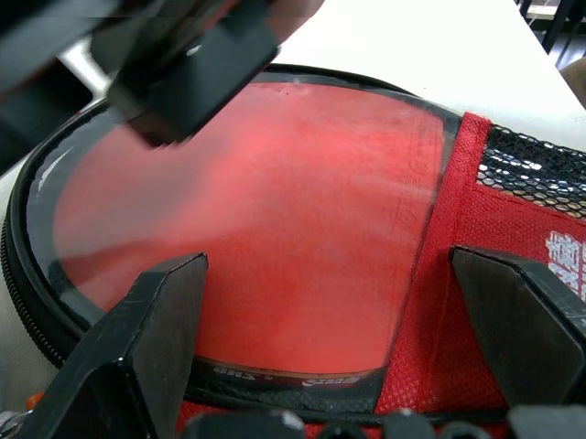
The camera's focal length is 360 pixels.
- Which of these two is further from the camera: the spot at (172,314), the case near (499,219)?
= case near (499,219)
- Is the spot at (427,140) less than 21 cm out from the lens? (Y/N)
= Y
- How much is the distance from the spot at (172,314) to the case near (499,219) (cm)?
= 10.1
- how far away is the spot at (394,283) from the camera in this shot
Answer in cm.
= 10.2
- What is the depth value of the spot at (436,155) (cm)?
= 13.8
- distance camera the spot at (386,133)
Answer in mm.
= 149
